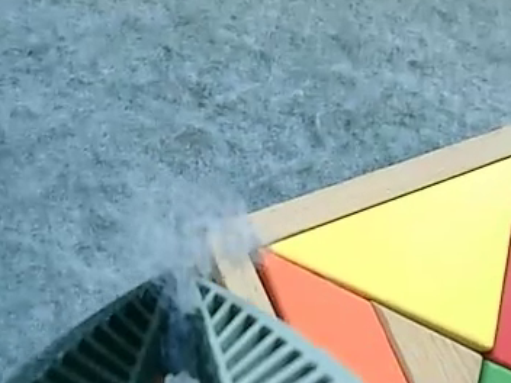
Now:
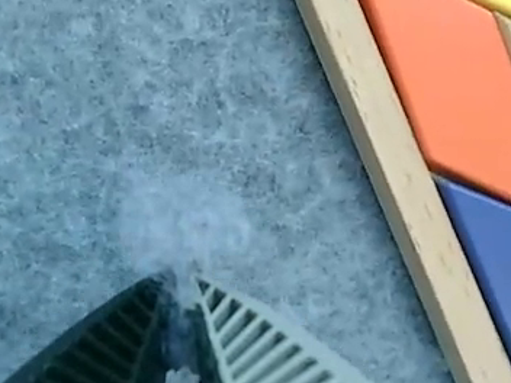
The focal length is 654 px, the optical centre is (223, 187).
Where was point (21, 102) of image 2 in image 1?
out of view
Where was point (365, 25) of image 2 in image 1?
[271, 312]
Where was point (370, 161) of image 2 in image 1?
out of view
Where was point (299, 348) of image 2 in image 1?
on the gripper
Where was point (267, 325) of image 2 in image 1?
on the gripper
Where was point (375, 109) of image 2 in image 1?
out of view
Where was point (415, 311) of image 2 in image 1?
out of view
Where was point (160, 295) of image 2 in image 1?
on the gripper
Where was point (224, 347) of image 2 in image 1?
on the gripper
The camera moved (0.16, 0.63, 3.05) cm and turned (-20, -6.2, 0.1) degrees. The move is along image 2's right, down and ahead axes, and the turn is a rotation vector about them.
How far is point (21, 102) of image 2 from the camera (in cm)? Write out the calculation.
In image 1: out of view, so can't triangulate
Depth by eye ~ 12.8 cm
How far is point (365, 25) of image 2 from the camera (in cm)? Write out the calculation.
In image 1: (271, 312)
Lens distortion: small
With the camera's turn undone = (271, 312) rotated by (20, 6.2, -0.1) degrees = (343, 81)
Disparity in y = 81 - 25 = 56 px
Pixels from centre = 81 - 187 = -106 px
Depth = (focal length * move down - pixels from centre * move ahead) / disparity = (654 * 0.63 - (-106) * 3.05) / 56 = (412.02 - (-323.3)) / 56 = 735.32 / 56 = 13.1 cm
